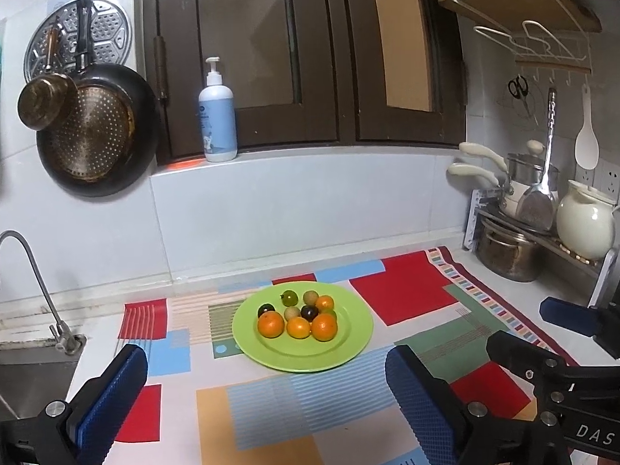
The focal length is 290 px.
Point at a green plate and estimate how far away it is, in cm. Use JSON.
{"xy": [284, 352], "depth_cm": 40.7}
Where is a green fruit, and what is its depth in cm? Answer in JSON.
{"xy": [289, 296], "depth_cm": 50.0}
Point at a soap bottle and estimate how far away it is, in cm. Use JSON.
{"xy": [215, 100], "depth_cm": 41.9}
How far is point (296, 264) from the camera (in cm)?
56.8
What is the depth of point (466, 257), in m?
0.615
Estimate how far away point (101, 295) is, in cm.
51.2
